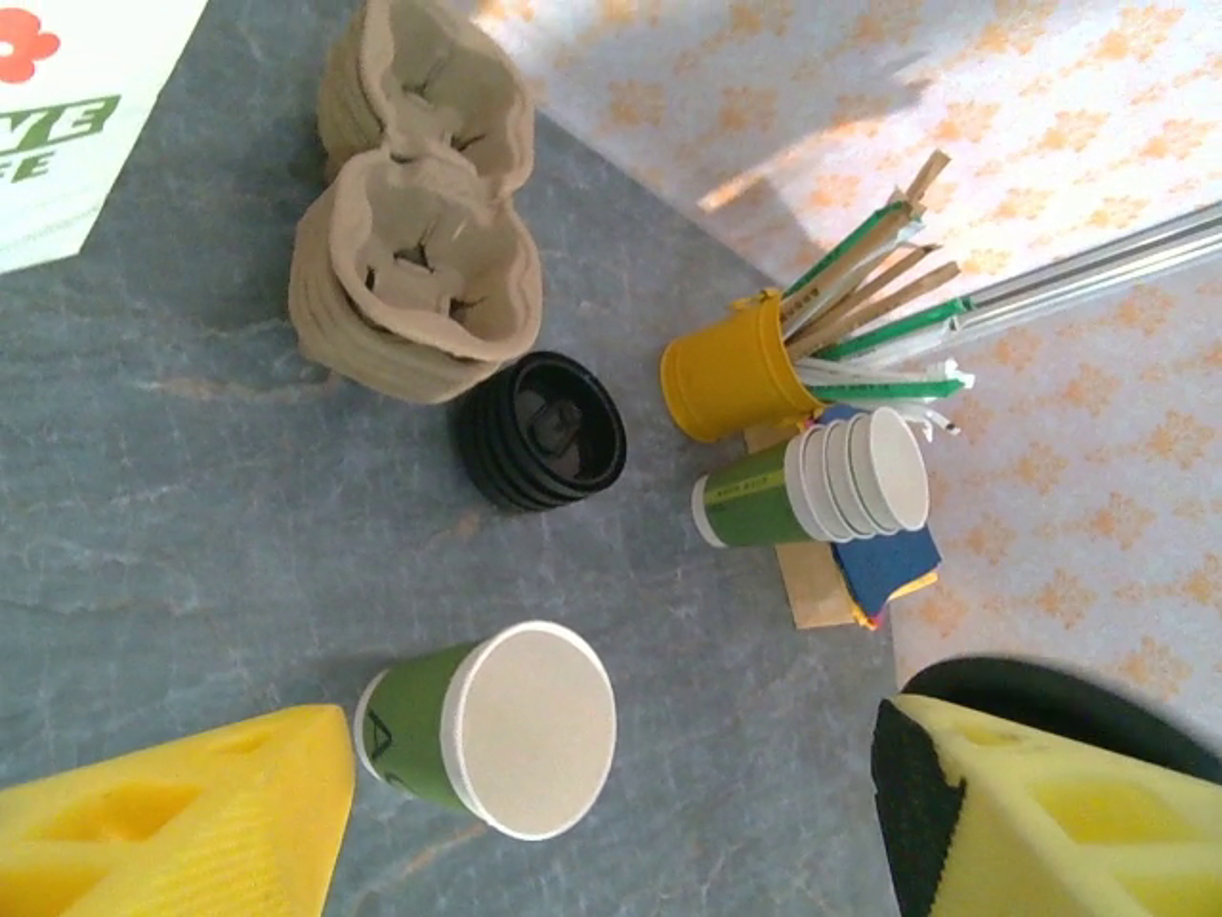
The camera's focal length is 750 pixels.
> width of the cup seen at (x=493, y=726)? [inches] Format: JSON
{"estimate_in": 3.2}
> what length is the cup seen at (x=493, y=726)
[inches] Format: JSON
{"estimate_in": 4.5}
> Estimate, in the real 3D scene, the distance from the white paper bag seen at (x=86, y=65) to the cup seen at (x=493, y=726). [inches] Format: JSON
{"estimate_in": 11.6}
